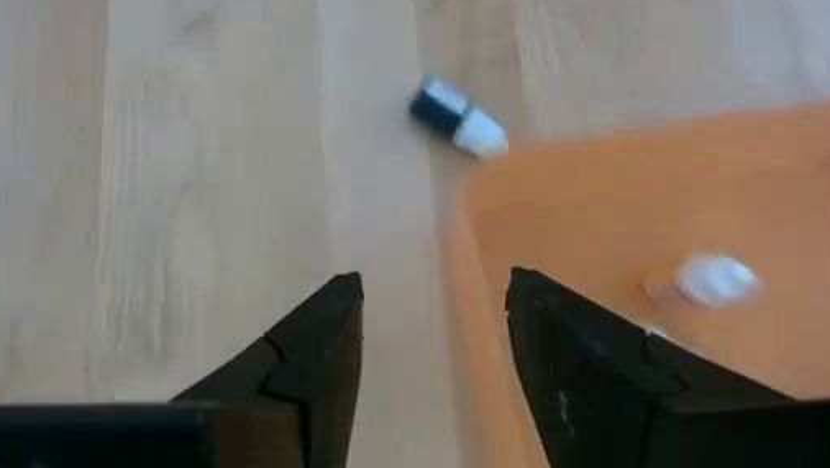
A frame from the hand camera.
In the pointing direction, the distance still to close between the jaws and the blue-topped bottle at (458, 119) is 5 inches.
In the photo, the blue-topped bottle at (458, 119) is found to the right of the gripper.
